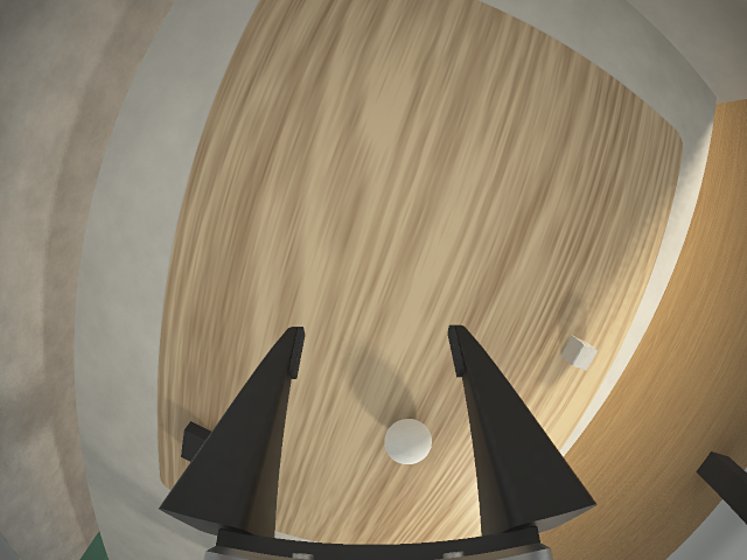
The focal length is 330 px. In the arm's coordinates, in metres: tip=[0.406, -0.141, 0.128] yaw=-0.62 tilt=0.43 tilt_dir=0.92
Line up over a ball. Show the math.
Ball: pixel (407, 441)
Spot straight below the gripper: (373, 270)
Error right in the image: about 0.026 m
Error up in the image: about -0.138 m
Image right, in the arm's axes = (cos(yaw), sin(yaw)) = (cos(-0.62), sin(-0.62)) = (0.814, -0.581)
Image up, in the arm's axes = (-sin(yaw), cos(yaw)) = (0.581, 0.814)
Move = error right * image right + error up * image up = 0.026 * (0.814, -0.581) + (-0.138) * (0.581, 0.814) = (-0.059, -0.127) m
Goal = tip + move = (0.406, -0.141) + (-0.059, -0.127) = (0.347, -0.268) m
Length of the move = sqrt((-0.059)^2 + (-0.127)^2) = 0.140 m
Lined up to begin with (within 0.02 m)? 0.140 >= 0.02, so no
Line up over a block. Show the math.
Block: pixel (579, 352)
Spot straight below the gripper: (373, 270)
Error right in the image: about 0.185 m
Error up in the image: about -0.073 m
Image right, in the arm's axes = (cos(yaw), sin(yaw)) = (cos(-0.62), sin(-0.62)) = (0.814, -0.581)
Image up, in the arm's axes = (-sin(yaw), cos(yaw)) = (0.581, 0.814)
Move = error right * image right + error up * image up = 0.185 * (0.814, -0.581) + (-0.073) * (0.581, 0.814) = (0.108, -0.167) m
Goal = tip + move = (0.406, -0.141) + (0.108, -0.167) = (0.514, -0.308) m
Length of the move = sqrt(0.108^2 + (-0.167)^2) = 0.199 m
Lined up to begin with (within 0.02 m)? 0.199 >= 0.02, so no
